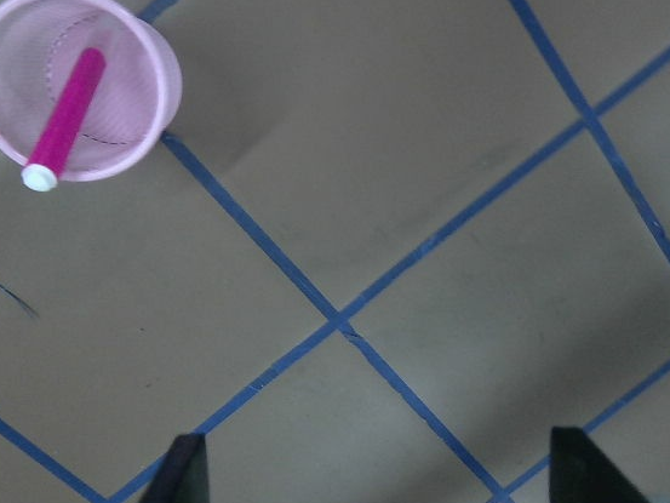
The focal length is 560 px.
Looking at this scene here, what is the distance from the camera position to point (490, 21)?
378mm

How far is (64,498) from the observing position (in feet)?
1.461

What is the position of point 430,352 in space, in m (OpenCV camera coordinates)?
(0.077, 0.081, 0.454)

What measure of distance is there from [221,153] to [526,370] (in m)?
0.303

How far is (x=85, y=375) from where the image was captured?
1.364 feet

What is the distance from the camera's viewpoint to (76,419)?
42.6 centimetres

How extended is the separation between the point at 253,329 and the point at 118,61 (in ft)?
0.676

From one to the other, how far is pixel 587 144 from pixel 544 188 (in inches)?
1.72

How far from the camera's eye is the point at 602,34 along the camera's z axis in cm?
39.2

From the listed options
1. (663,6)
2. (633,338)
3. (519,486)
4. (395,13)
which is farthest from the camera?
(519,486)

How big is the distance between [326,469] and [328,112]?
29.2 cm

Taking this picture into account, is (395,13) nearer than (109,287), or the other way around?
(395,13)

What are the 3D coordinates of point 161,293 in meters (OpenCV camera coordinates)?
(-0.124, 0.030, 0.405)

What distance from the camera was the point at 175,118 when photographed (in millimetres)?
368

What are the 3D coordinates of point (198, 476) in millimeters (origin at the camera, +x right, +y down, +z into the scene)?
(-33, 55, 137)

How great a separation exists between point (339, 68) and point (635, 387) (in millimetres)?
374

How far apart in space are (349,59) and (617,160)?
21.8 cm

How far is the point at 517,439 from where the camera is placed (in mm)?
494

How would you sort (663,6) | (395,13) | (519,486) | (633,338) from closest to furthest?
(395,13)
(663,6)
(633,338)
(519,486)

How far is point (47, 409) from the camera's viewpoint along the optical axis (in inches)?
16.53

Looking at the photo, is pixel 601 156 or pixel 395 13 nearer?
pixel 395 13

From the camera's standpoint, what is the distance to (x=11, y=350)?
402 mm

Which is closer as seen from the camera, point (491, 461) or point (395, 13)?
point (395, 13)
